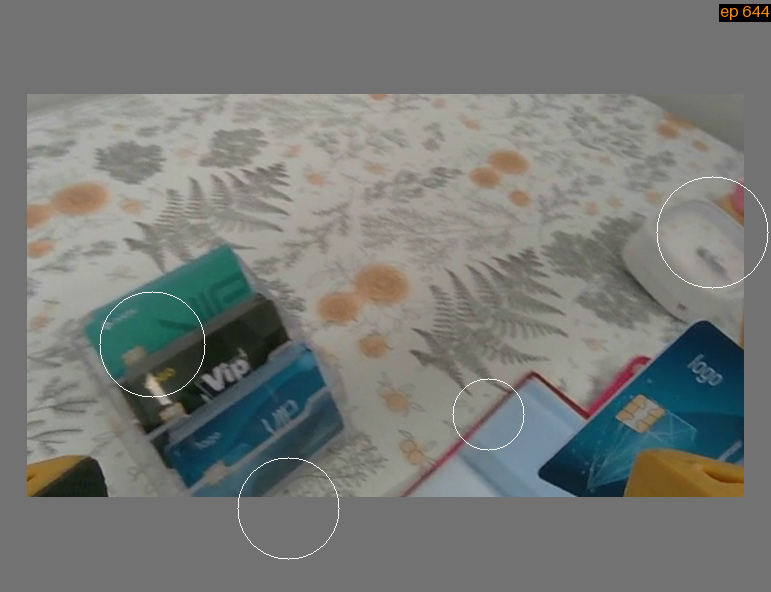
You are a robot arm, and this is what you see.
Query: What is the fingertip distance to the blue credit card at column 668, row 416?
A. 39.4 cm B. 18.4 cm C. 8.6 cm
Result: C
